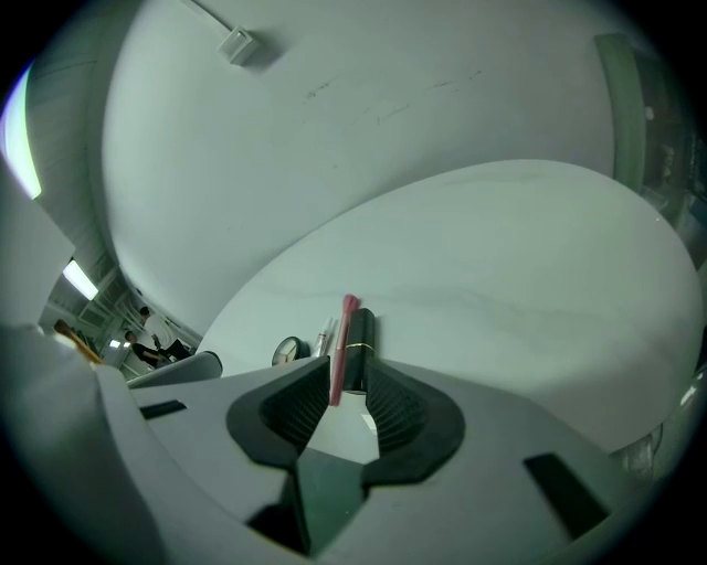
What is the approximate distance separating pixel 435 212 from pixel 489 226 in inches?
3.61

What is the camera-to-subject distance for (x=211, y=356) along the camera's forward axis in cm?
9.4

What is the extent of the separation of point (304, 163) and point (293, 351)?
1.551ft

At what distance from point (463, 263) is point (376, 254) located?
0.405 ft

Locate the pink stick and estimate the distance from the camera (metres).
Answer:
[340,347], 0.158 metres

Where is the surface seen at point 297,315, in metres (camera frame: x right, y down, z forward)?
(-0.086, 0.059, 0.255)

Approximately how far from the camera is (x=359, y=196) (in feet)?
1.497

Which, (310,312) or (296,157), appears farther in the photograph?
(296,157)

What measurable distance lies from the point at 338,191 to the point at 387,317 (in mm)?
421

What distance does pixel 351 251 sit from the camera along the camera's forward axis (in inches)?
11.62

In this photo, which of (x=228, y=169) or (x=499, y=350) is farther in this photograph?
(x=228, y=169)

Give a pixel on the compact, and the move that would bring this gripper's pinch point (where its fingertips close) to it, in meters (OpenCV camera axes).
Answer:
(288, 349), offset (-0.068, 0.032, 0.077)

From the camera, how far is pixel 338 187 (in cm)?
44.5

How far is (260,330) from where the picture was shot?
0.971 ft

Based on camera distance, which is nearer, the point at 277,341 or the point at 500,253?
the point at 500,253

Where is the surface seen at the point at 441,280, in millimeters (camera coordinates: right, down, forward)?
(87, 3, 151)

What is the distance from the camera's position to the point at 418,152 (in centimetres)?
35.0

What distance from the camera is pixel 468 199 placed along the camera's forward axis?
204 millimetres

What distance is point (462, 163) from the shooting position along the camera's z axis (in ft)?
1.116
